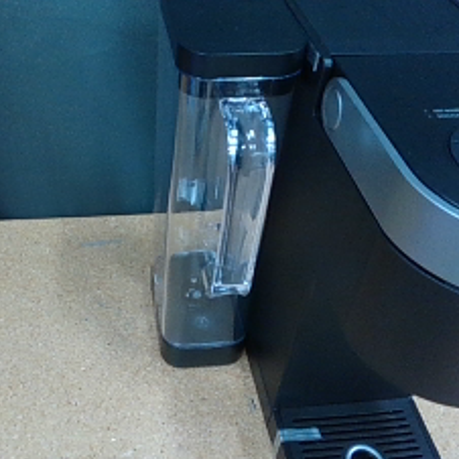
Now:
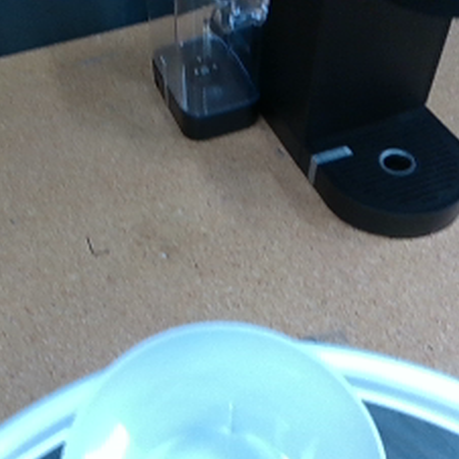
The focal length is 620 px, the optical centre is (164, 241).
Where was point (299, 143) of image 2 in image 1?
[270, 406]
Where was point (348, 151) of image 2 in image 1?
[316, 433]
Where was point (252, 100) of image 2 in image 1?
[236, 342]
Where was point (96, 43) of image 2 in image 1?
[109, 225]
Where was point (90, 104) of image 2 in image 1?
[81, 294]
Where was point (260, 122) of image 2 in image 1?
[242, 361]
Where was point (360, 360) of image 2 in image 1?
out of view
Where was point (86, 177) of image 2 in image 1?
[49, 382]
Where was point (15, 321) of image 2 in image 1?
out of view
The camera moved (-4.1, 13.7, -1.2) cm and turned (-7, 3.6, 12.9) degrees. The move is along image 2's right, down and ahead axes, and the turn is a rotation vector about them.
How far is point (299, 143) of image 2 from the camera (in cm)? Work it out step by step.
In image 1: (270, 406)
Lens distortion: small
With the camera's turn undone = (270, 406) rotated by (7, -3.6, -12.9) degrees = (253, 304)
Parallax in y = 304 - 143 = 161 px
Pixels from centre = 304 - 241 = 63 px
Depth = (focal length × move down - pixels from centre × move ahead) / parallax = (620 × 13.7 - 63 × (-1.2)) / 161 = (8494 - (-75.6)) / 161 = 8569.6 / 161 = 53.2 cm
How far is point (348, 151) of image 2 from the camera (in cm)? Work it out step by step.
In image 1: (316, 433)
Lens distortion: small
With the camera's turn undone = (316, 433) rotated by (7, -3.6, -12.9) degrees = (301, 319)
Parallax in y = 319 - 151 = 168 px
Pixels from centre = 319 - 241 = 78 px
Depth = (focal length × move down - pixels from centre × move ahead) / parallax = (620 × 13.7 - 78 × (-1.2)) / 168 = (8494 - (-93.6)) / 168 = 8587.6 / 168 = 51.1 cm
